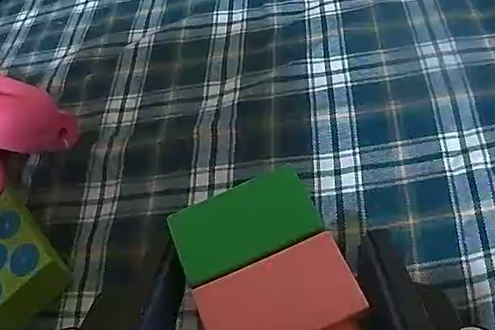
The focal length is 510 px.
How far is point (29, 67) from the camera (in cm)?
21.0
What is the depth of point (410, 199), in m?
0.136
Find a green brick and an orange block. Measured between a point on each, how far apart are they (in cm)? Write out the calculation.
Green brick: pixel (269, 211), depth ≈ 10.9 cm
Orange block: pixel (278, 318), depth ≈ 9.3 cm
Offset across the image ≈ 1.9 cm
Depth offset = 10.9 - 9.3 = 1.6 cm
Distance = √(offset across the image² + depth offset²) = √(1.9² + 1.6²) = 2.5 cm
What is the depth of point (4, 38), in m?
0.233
